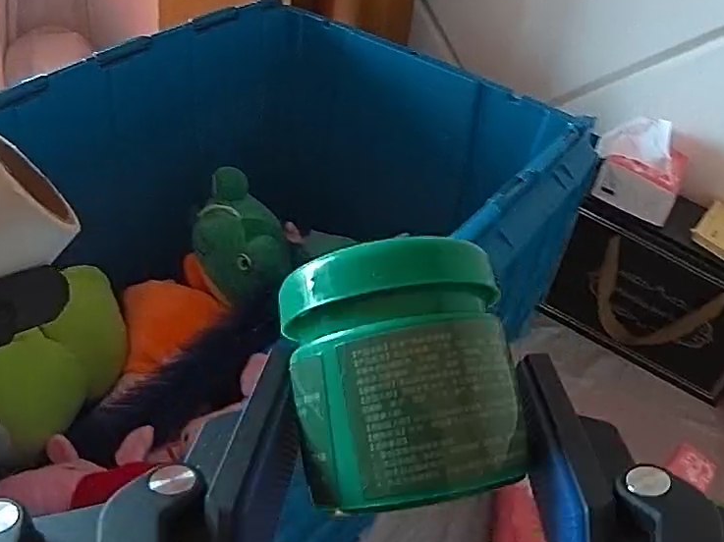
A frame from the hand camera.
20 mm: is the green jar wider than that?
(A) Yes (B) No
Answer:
A
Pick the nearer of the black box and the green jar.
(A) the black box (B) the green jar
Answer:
B
